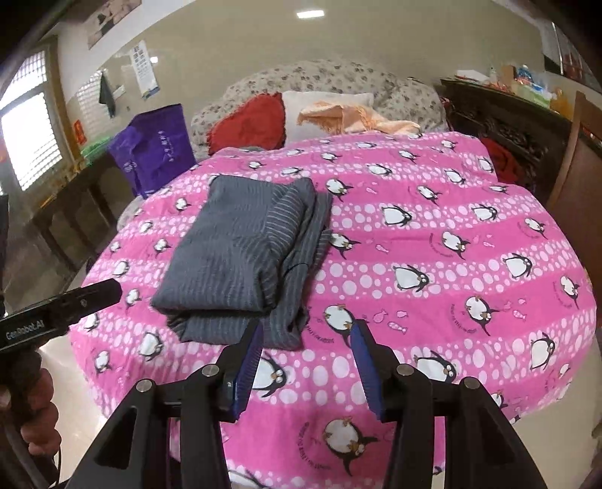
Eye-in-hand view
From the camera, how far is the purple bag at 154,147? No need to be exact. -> 66cm
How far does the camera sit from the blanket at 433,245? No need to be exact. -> 34cm
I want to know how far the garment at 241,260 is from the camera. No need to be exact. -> 27cm
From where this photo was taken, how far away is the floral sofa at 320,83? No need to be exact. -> 84cm
